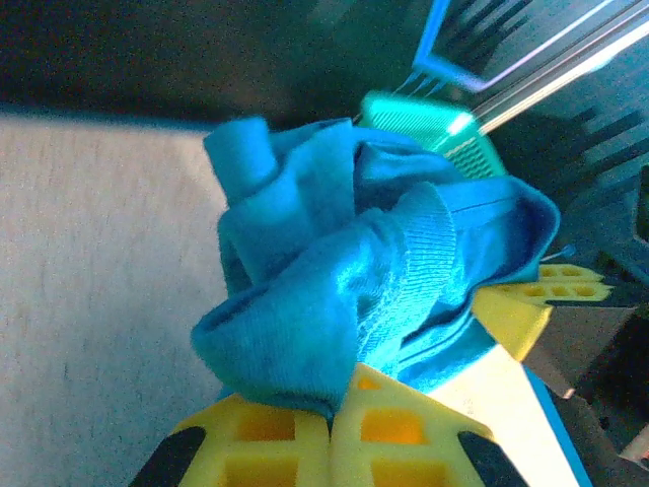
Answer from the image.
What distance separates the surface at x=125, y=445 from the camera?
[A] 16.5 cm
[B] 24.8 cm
B
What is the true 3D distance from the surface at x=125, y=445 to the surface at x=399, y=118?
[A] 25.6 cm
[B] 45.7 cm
B
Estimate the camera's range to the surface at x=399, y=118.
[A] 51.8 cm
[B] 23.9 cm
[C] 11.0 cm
A
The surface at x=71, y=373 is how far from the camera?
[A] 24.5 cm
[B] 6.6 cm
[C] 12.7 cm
A
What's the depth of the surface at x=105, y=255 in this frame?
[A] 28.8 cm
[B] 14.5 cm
A
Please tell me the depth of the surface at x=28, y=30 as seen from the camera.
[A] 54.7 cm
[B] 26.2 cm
B
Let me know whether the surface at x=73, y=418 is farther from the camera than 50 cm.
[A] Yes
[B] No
B
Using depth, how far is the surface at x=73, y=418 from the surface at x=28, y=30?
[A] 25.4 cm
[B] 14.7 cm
A
